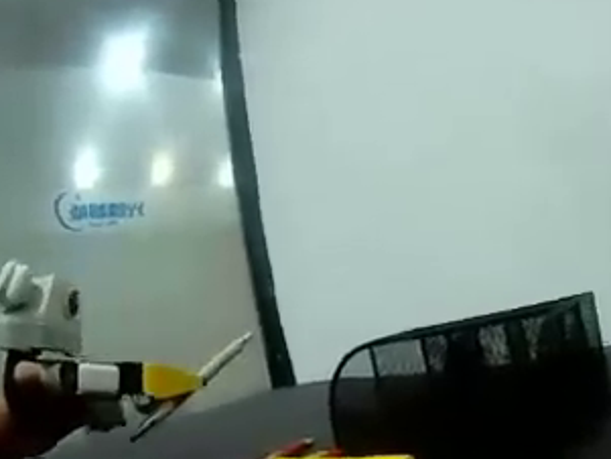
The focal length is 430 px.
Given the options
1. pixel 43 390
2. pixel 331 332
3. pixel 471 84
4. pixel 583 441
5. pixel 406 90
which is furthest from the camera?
pixel 331 332

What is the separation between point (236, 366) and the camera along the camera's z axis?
1111 mm

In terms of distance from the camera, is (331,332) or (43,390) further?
(331,332)

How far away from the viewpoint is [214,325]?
111.3cm

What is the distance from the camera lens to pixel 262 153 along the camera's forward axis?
1.251 m

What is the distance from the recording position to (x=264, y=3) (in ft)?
4.231

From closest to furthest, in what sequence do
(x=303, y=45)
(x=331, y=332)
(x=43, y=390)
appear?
(x=43, y=390) < (x=331, y=332) < (x=303, y=45)

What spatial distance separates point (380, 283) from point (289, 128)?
20.14 inches

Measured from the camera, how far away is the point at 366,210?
0.909 m

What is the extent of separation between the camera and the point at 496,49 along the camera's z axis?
2.152ft

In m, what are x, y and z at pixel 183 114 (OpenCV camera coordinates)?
(-0.378, -0.355, 1.253)

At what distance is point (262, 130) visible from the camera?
1.255 meters

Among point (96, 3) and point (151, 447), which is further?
point (96, 3)

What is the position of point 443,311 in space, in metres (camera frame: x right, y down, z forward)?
(0.251, 0.148, 0.744)

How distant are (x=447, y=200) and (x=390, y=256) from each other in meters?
0.175

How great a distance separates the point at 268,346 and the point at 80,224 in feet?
2.007

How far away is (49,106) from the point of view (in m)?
1.017

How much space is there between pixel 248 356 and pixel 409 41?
0.882 metres

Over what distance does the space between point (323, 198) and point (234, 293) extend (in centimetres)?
37.9

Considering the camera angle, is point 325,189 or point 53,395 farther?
point 325,189

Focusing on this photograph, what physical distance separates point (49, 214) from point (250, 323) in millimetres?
630

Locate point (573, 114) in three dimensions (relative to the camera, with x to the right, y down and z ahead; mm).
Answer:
(395, -191, 547)

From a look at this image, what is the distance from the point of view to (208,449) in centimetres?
48.7
